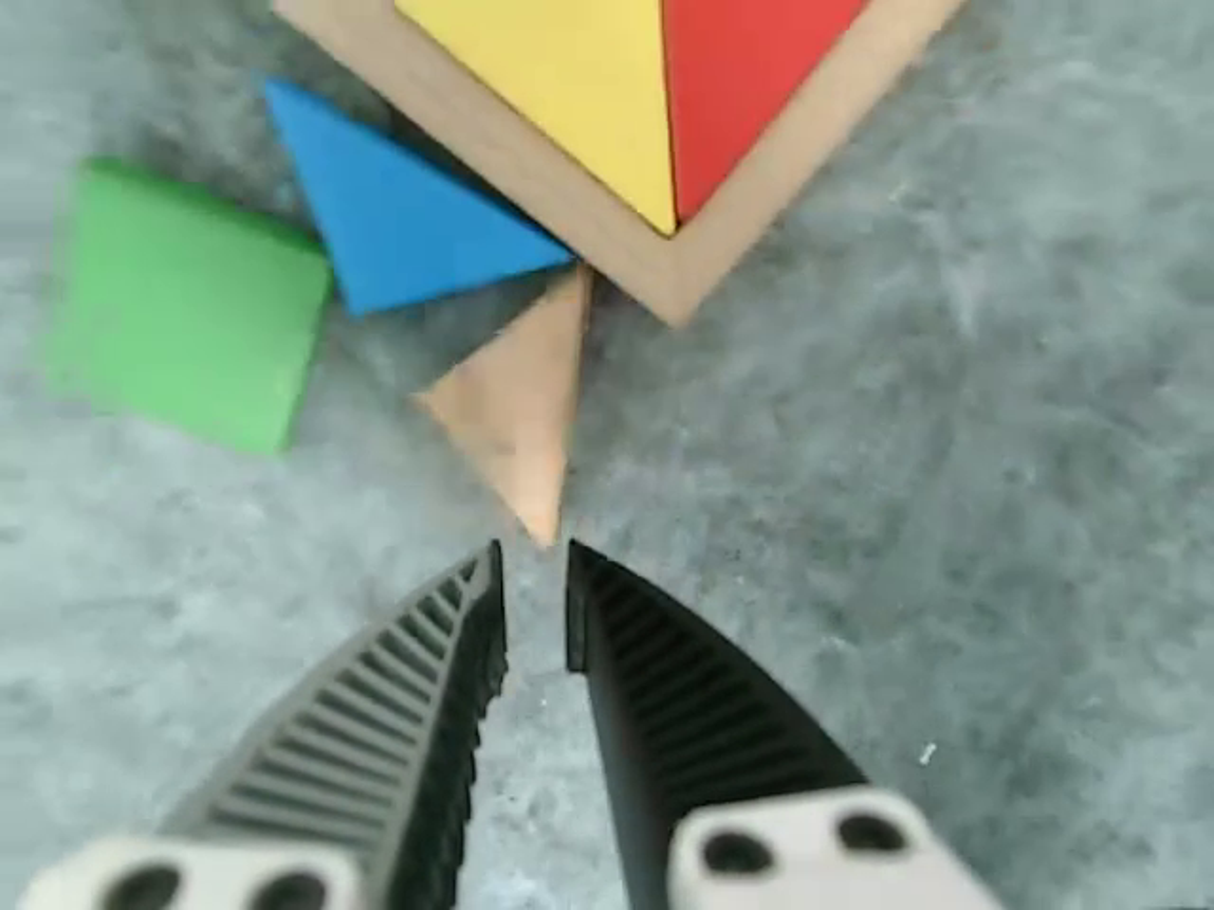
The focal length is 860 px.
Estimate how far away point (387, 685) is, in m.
0.094
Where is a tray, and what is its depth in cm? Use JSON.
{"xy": [757, 190], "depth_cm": 11.4}
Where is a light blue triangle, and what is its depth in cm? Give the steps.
Pixel: (389, 217)
Edges: (345, 296), (426, 159)
Apparent size = √((426 - 345)² + (296 - 159)²) = 159 px
Actual size ≈ 2.2 cm
Depth = focal length · actual size / apparent size = 860 · 2.2 / 159 = 11.9 cm
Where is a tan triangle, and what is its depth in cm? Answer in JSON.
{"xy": [516, 402], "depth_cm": 13.2}
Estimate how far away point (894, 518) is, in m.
0.145
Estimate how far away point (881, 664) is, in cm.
15.7
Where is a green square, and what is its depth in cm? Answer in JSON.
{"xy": [186, 306], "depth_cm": 12.1}
